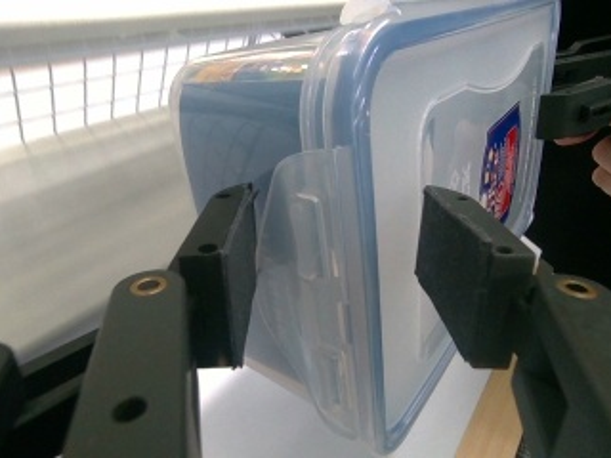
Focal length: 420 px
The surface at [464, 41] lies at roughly 5.9 inches from the camera.
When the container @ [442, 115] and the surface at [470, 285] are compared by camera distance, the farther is the container @ [442, 115].
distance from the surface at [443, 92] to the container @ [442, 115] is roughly 0.3 inches
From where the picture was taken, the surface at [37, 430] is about 2.4 inches away.
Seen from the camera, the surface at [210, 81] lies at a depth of 5.3 inches.
